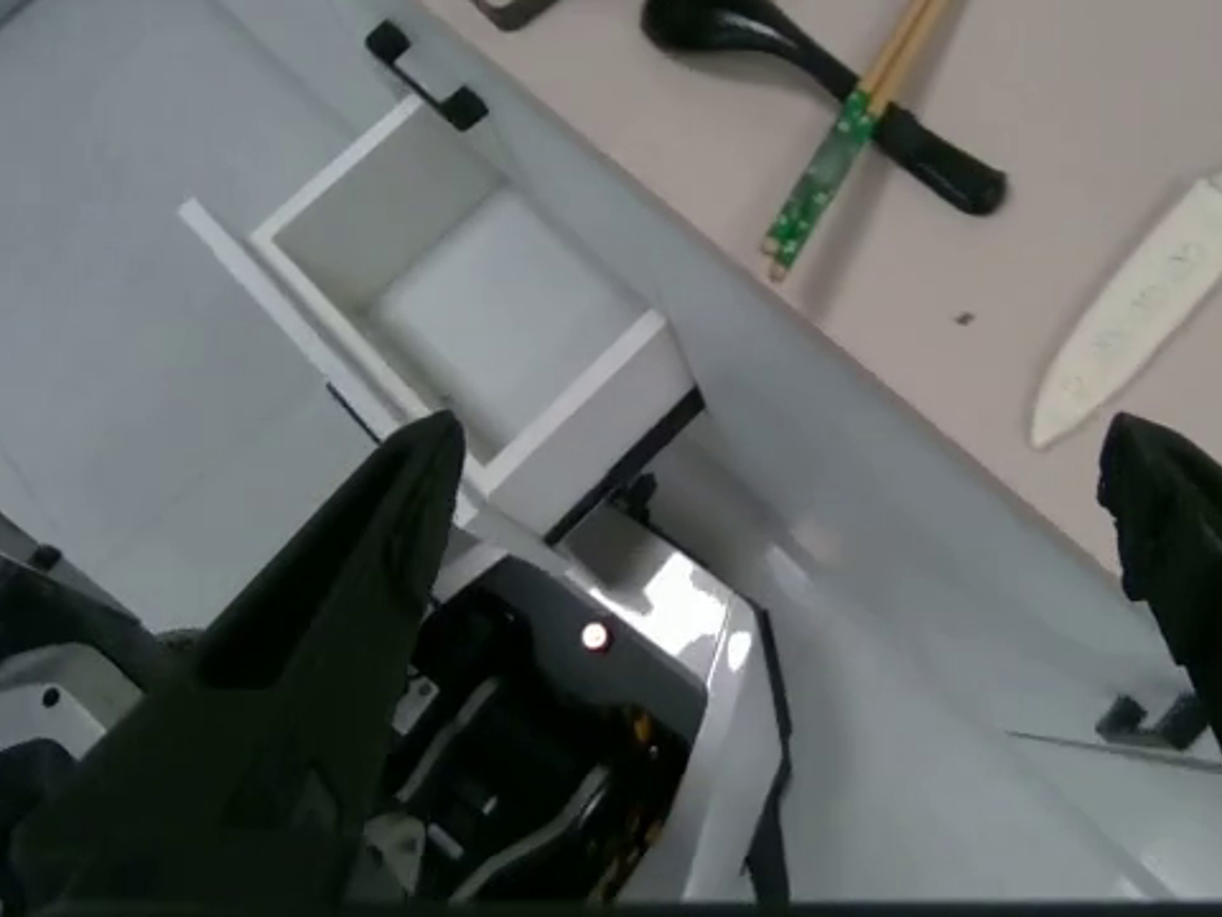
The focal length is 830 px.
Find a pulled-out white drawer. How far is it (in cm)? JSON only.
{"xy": [413, 271], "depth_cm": 78.4}
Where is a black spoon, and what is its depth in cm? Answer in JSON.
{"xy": [775, 36], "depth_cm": 28.6}
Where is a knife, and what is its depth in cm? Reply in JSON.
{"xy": [1200, 240], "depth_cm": 26.4}
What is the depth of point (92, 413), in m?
1.265
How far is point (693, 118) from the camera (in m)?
0.305
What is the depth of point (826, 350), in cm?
28.8
